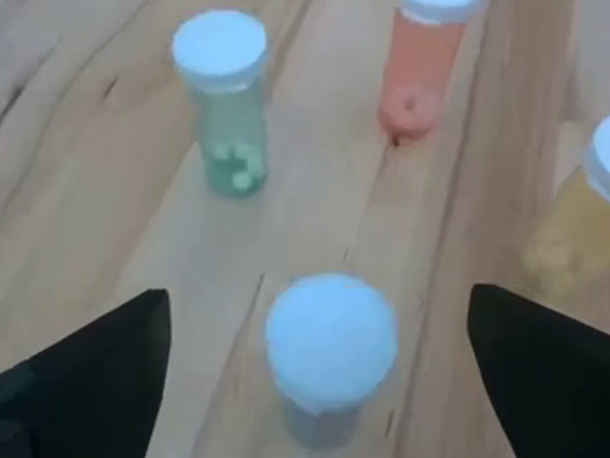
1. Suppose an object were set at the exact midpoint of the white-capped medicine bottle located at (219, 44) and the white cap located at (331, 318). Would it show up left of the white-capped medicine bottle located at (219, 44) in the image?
no
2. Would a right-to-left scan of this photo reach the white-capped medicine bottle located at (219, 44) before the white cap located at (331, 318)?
no
